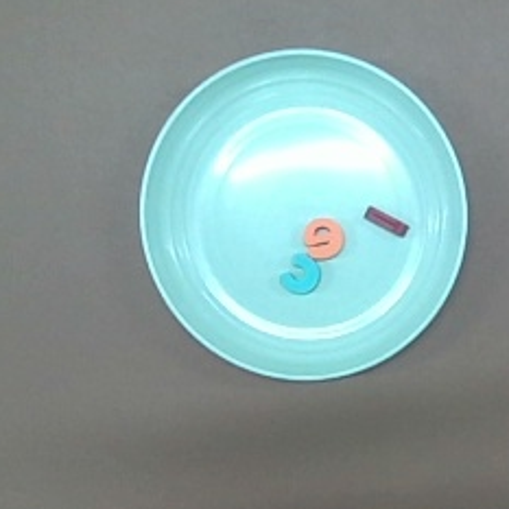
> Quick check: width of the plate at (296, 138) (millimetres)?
Width-wise, the plate at (296, 138) comes in at 197 mm.
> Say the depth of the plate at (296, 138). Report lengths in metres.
Relative to the camera, the plate at (296, 138) sits at a depth of 0.52 m.
